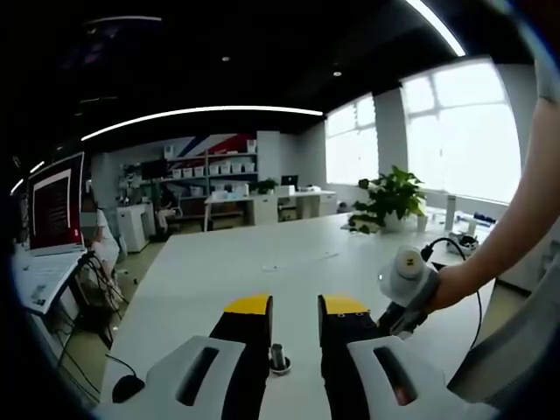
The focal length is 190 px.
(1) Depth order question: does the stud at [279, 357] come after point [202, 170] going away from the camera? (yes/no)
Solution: no
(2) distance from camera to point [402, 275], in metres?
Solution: Close to 0.18 metres.
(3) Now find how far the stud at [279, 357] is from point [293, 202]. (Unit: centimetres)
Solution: About 482 centimetres apart.
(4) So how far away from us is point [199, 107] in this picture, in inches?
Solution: The camera is 129 inches from point [199, 107].
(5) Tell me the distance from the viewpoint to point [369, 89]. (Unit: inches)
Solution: It's 112 inches away.
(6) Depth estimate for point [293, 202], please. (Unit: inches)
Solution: It's 197 inches away.
